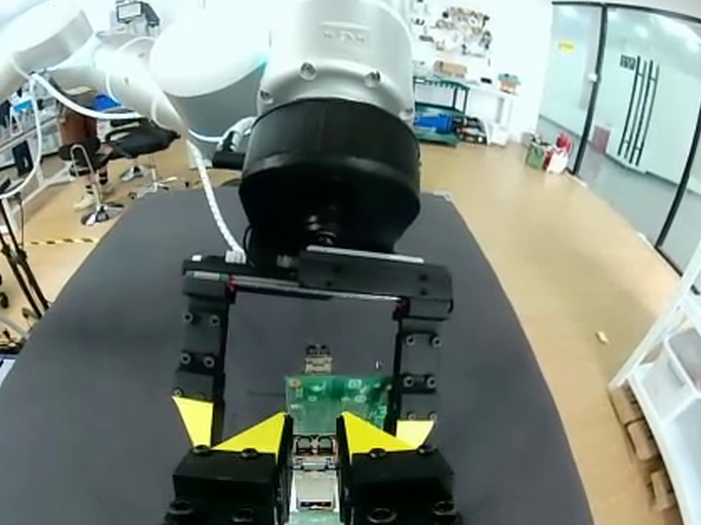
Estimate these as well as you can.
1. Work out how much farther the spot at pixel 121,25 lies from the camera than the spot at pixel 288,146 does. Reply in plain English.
Behind the spot at pixel 288,146, at a greater camera distance, sits the spot at pixel 121,25, by 2.52 m.
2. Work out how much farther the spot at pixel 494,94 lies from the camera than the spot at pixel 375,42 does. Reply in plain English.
Behind the spot at pixel 375,42, at a greater camera distance, sits the spot at pixel 494,94, by 3.55 m.
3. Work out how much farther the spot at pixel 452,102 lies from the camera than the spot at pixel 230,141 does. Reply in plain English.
Behind the spot at pixel 230,141, at a greater camera distance, sits the spot at pixel 452,102, by 3.53 m.
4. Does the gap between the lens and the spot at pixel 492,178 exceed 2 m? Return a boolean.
true
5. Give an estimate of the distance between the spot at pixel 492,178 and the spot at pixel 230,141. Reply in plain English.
The spot at pixel 492,178 and the spot at pixel 230,141 are 3.18 m apart.
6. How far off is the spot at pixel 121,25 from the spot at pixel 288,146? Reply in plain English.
The straight-line distance between the spot at pixel 288,146 and the spot at pixel 121,25 is 4.39 m.
